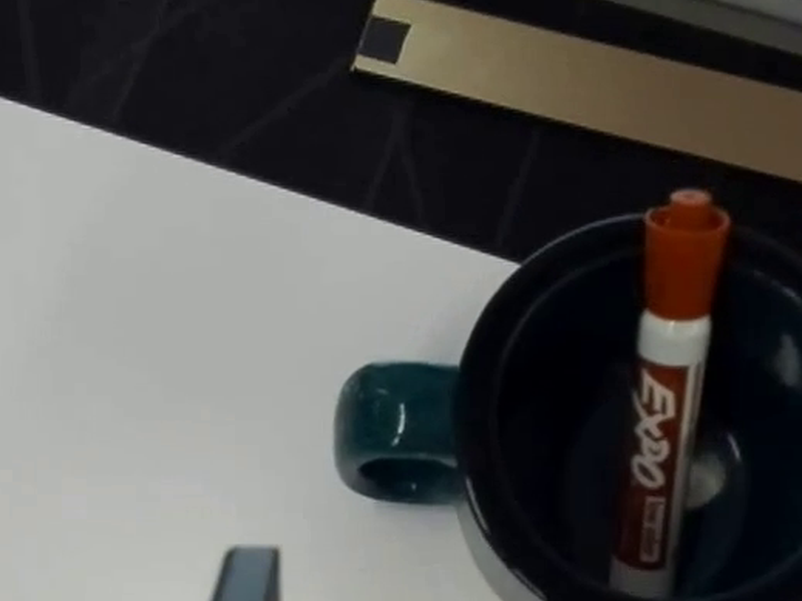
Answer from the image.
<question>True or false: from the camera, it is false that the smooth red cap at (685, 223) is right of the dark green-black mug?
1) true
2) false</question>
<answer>2</answer>
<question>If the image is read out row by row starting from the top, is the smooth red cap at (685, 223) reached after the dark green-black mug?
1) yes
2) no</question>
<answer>2</answer>
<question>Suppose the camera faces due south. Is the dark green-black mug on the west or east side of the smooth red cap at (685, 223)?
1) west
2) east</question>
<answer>2</answer>
